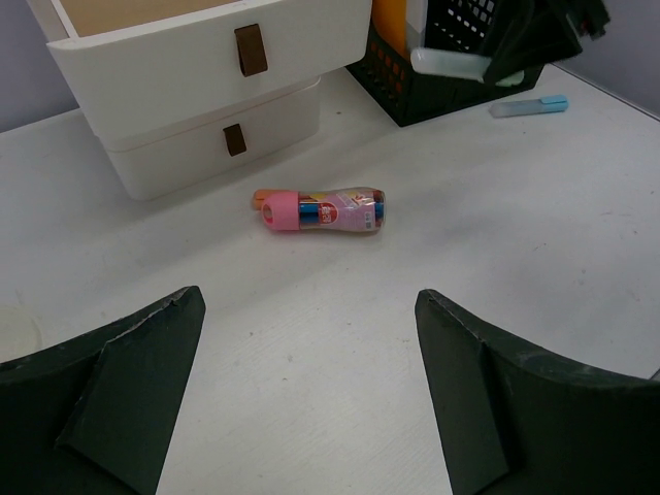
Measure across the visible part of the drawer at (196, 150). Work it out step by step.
Actual span ~ 25.7 cm
Edge pixels: (119, 177), (319, 110)
Span in the image = sqrt((319 - 119)**2 + (177 - 110)**2) = 211 px
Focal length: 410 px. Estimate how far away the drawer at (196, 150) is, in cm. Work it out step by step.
Distance = focal length * actual span / span in the image = 410 * 25.7 / 211 = 49.9 cm
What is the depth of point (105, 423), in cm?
8.6
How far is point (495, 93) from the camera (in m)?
0.61
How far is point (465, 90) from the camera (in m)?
0.57
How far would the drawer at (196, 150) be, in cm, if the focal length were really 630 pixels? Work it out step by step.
Distance = focal length * actual span / span in the image = 630 * 25.7 / 211 = 76.7 cm
